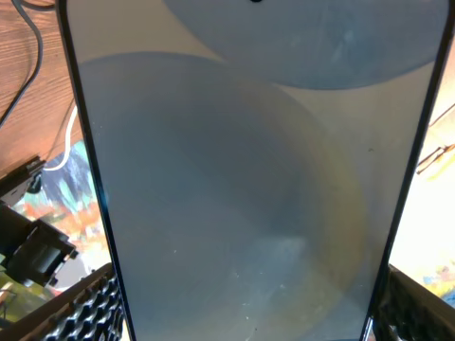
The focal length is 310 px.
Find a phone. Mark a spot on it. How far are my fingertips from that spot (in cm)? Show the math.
Where the fingertips would meet: pixel (234, 280), depth ≈ 9.5 cm
Phone: pixel (254, 99), depth ≈ 7.0 cm
Ahead = object depth − fingertip depth = 7.0 − 9.5 = -2.5 cm
Right of the fingertips ≈ 0.5 cm
Down from the fingertips ≈ -5.0 cm
Straight-line distance = √(ahead² + right² + down²) = √((-2.5)² + 0.5² + (-5.0)²) = 5.6 cm
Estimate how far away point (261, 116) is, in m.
0.071
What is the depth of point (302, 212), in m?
0.081
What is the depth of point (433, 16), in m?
0.061
